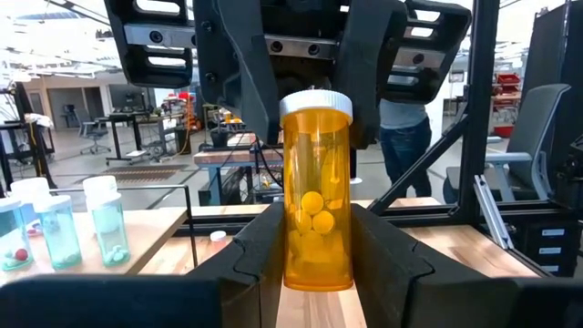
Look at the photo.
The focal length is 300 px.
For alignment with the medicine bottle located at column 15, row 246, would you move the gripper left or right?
Left, as far as I can tell.

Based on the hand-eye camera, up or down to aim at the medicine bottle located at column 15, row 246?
Head down to aim at the medicine bottle located at column 15, row 246.

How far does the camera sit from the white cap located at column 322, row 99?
The white cap located at column 322, row 99 sits about 9.7 centimetres away.

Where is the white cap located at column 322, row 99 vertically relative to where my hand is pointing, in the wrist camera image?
4.3 centimetres up.

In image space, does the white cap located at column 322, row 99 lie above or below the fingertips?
The white cap located at column 322, row 99 appears above the fingertips in the frame.

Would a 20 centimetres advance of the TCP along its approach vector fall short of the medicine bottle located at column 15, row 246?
no

